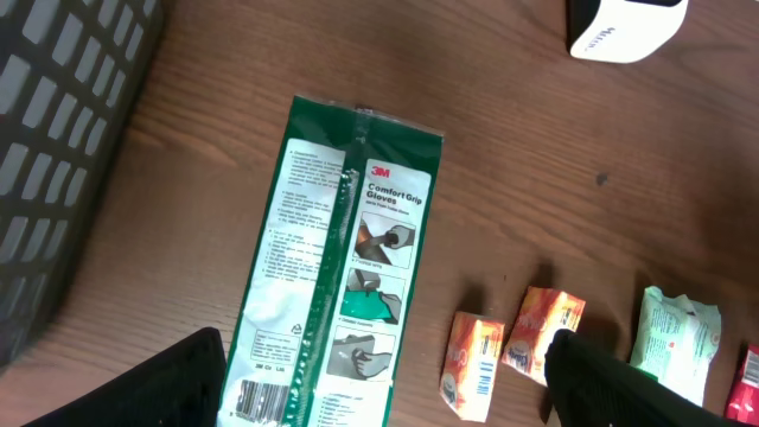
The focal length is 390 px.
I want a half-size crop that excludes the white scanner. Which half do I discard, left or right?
right
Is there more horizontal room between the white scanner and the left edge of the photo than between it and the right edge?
yes
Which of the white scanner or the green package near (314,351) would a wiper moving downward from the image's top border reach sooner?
the white scanner
